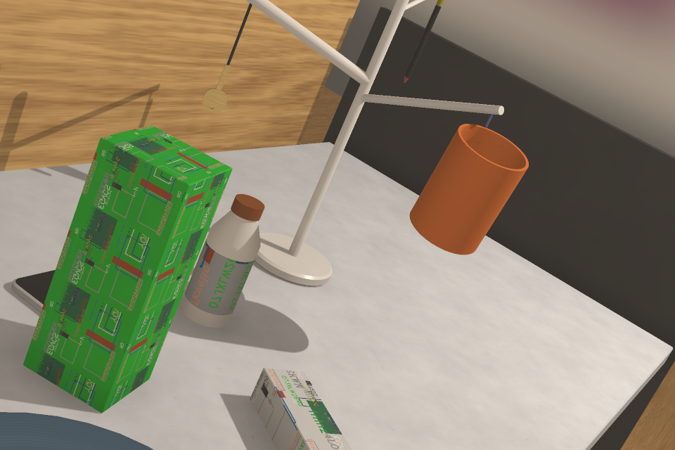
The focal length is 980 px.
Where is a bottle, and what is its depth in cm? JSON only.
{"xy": [224, 264], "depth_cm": 93.6}
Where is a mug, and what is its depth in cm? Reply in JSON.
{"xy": [468, 189], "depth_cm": 92.0}
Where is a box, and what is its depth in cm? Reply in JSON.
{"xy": [125, 264], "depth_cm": 73.4}
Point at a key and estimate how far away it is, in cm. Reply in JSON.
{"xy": [216, 95], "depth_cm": 108.0}
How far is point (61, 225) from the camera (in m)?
1.030
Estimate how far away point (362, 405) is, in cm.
94.5
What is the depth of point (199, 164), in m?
0.748
